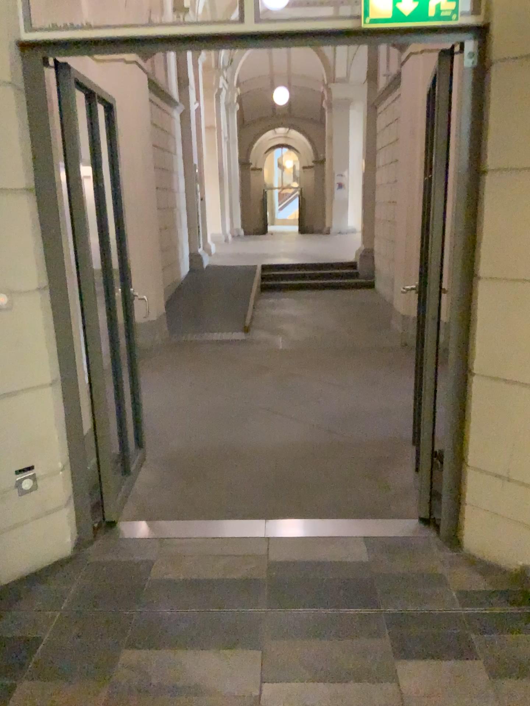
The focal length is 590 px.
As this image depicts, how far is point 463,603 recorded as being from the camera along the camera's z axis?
2285 mm

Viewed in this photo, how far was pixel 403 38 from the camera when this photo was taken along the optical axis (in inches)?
88.7

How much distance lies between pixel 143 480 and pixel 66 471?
84cm

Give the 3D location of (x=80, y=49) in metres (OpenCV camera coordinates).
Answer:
(-0.75, -1.21, 2.40)

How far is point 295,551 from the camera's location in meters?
2.65

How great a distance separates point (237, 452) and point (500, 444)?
1.80 m

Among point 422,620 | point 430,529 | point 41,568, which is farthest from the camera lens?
point 430,529

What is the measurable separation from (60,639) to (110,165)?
7.10 feet

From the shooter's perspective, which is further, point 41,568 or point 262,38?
point 41,568

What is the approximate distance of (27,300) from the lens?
94.8 inches

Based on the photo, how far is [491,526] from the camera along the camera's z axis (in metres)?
2.50

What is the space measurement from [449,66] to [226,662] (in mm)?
2384

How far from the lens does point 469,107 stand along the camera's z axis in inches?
89.6

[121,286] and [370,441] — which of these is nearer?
[121,286]

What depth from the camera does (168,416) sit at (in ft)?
14.4

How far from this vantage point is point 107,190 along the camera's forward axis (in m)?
2.98

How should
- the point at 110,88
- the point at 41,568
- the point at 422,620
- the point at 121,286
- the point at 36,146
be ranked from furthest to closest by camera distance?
the point at 110,88, the point at 121,286, the point at 41,568, the point at 36,146, the point at 422,620

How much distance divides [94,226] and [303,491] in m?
1.77

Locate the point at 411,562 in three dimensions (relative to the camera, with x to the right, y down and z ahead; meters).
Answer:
(0.64, 0.94, 2.55)

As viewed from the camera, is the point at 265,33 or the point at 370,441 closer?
the point at 265,33

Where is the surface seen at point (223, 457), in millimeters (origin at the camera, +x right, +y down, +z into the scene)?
(-253, 707, 3684)

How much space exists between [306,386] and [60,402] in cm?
264

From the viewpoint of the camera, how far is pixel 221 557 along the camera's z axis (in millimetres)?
2631
